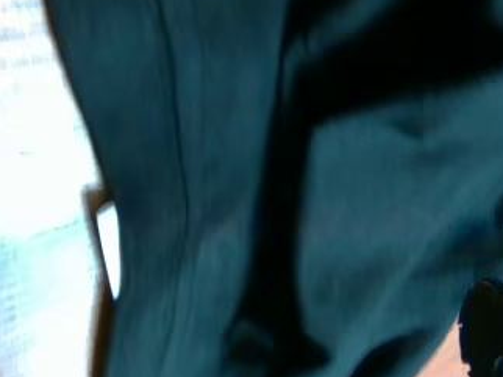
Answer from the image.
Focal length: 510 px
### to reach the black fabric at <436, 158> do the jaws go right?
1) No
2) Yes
2

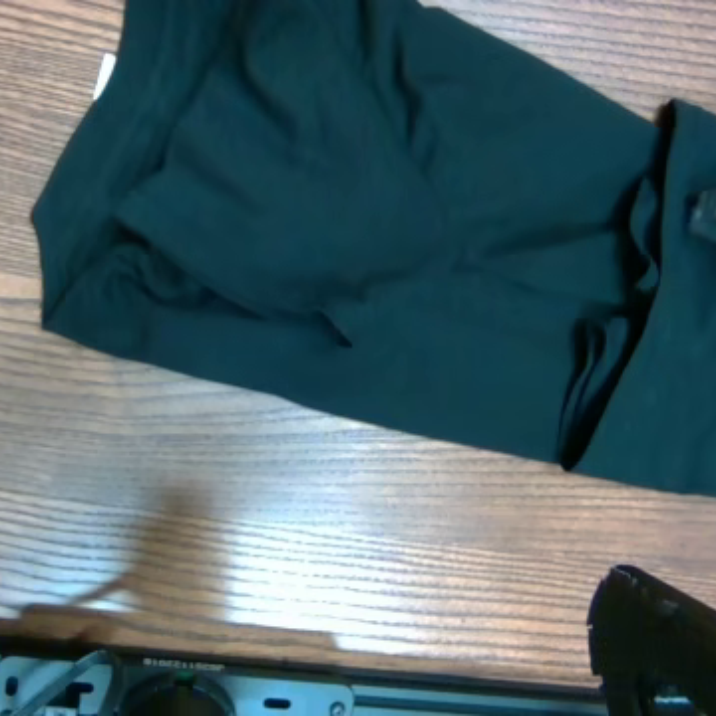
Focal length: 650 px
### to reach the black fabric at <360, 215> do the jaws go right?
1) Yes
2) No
1

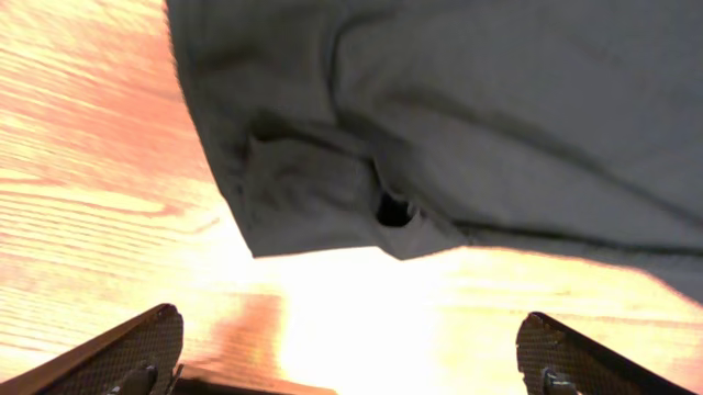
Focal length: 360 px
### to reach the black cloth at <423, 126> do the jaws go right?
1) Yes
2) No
1

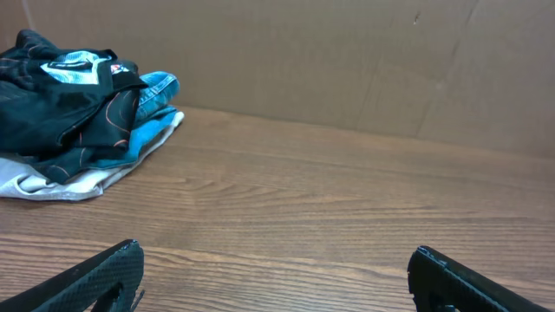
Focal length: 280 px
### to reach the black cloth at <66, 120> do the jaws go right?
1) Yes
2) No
2

